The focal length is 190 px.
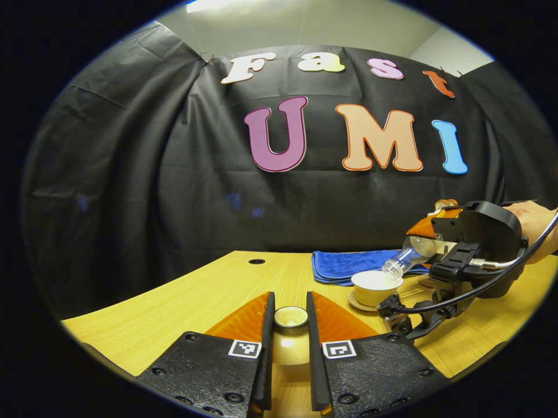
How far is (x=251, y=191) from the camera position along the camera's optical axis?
715 millimetres

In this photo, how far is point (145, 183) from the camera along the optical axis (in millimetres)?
509

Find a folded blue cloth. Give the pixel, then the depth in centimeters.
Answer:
(344, 266), 42.0 centimeters

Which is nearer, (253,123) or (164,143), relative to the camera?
(164,143)

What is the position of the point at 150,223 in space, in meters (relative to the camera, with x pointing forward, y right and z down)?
(0.540, -0.450, 0.052)

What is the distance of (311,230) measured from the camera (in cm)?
68.8

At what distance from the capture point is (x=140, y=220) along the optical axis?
0.500m

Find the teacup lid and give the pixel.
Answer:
(290, 321)

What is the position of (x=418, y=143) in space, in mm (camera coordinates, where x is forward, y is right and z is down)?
(567, 559, -312)

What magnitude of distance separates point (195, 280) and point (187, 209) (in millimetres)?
349

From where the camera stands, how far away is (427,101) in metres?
0.541

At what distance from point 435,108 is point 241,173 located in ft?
3.306

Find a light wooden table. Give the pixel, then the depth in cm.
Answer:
[210, 290], 32.9 cm

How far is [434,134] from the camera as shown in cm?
55.1

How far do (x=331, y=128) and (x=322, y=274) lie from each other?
57.4 centimetres

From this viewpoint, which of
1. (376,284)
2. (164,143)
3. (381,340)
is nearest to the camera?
(381,340)

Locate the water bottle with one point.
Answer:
(409,256)

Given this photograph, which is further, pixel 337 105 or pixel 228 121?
pixel 228 121

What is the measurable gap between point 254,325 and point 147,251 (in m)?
0.630

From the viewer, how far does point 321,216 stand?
0.672 m

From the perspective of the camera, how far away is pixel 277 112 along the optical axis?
61.9cm
